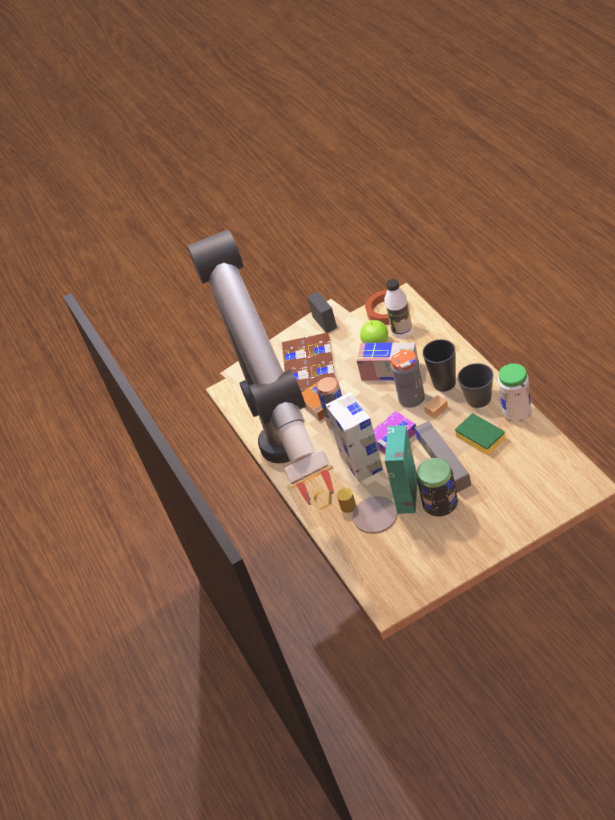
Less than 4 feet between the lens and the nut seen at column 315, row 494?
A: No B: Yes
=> A
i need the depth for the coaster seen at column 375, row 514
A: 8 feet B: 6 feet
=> A
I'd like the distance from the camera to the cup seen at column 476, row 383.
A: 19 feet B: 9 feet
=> B
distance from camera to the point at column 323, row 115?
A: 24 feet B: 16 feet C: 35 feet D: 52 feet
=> B
